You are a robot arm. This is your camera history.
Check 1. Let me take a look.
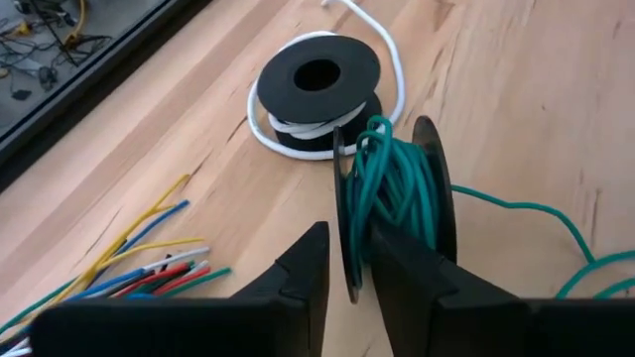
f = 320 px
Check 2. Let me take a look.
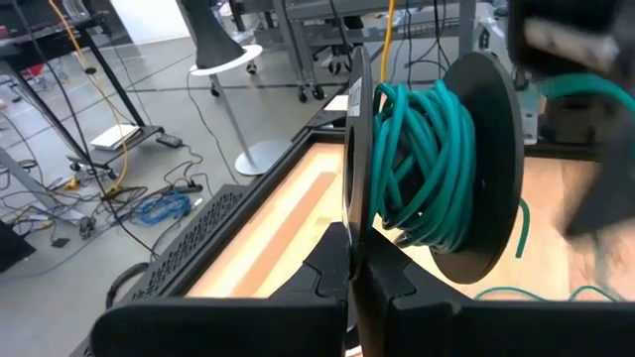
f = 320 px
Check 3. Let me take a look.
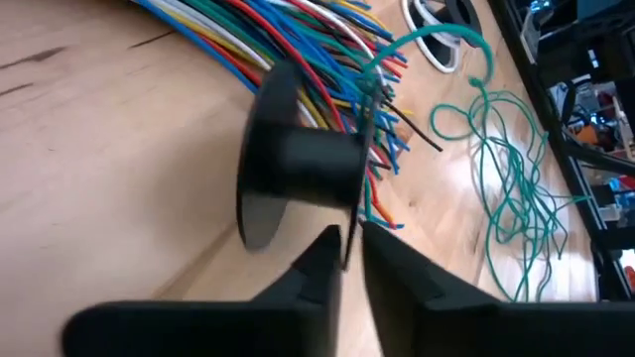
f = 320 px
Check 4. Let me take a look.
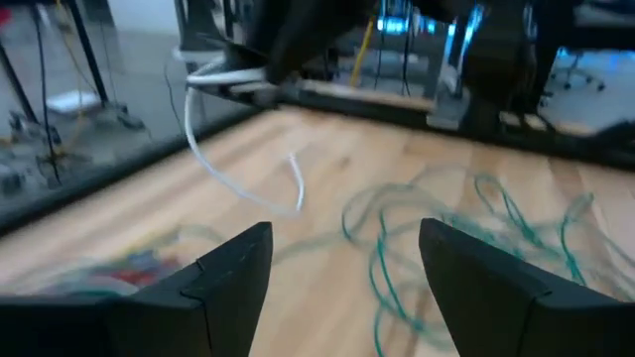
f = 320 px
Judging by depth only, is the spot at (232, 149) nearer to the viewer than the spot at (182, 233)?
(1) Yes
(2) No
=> (2)
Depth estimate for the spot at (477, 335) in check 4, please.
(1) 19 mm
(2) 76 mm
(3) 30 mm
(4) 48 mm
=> (2)
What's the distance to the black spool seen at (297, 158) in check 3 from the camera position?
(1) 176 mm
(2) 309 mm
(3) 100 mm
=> (3)
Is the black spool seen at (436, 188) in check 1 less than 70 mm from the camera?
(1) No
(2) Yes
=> (1)
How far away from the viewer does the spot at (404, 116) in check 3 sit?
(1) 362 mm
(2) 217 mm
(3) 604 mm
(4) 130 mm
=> (2)
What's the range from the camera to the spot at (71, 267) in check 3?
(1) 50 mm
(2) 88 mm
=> (2)
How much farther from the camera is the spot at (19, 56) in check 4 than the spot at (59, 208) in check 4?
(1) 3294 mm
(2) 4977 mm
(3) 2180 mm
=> (3)
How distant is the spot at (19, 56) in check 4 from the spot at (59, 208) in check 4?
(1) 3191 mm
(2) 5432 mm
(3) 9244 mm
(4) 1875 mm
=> (1)
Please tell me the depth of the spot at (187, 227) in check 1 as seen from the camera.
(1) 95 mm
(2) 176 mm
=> (2)
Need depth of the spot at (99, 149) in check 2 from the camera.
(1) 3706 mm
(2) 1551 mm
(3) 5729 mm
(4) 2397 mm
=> (4)
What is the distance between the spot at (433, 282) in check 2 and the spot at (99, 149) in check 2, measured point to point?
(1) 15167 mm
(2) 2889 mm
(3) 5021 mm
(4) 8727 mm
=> (2)
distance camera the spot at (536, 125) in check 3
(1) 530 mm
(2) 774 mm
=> (1)
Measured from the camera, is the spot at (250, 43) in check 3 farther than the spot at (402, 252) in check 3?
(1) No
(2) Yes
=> (2)
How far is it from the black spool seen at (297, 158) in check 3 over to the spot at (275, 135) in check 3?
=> 10 mm
